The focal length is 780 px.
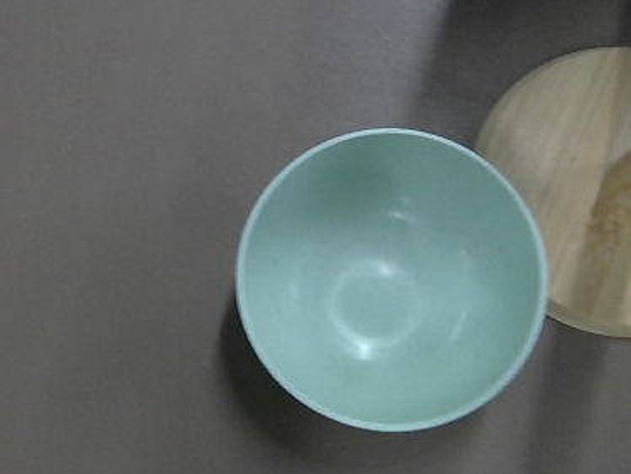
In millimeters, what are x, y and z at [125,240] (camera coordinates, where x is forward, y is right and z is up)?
(402, -99, -2)

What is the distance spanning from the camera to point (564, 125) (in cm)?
41.0

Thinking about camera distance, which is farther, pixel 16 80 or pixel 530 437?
pixel 16 80

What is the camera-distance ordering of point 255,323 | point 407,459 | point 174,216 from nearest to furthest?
point 255,323
point 407,459
point 174,216

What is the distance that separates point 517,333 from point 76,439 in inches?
8.54

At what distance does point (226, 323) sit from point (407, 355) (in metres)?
0.09

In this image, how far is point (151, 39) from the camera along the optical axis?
428 mm

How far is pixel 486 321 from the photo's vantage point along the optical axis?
366mm

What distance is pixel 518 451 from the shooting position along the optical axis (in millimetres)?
382

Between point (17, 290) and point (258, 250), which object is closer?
point (258, 250)

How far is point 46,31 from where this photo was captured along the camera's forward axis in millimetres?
428

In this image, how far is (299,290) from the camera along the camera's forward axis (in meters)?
0.38

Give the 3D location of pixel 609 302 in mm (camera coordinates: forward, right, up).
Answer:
(391, 144, -33)

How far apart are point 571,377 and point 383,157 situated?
144 millimetres

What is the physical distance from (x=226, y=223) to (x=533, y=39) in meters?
0.19

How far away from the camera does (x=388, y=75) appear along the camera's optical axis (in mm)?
425

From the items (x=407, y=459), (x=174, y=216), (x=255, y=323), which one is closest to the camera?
(x=255, y=323)

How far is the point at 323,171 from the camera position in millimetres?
364

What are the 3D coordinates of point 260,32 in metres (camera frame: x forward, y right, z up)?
(0.430, -0.030, 0.111)

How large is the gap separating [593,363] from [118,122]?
0.899 ft

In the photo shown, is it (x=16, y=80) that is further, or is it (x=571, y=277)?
(x=16, y=80)

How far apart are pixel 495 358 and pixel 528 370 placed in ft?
0.17

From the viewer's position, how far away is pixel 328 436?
0.38 metres
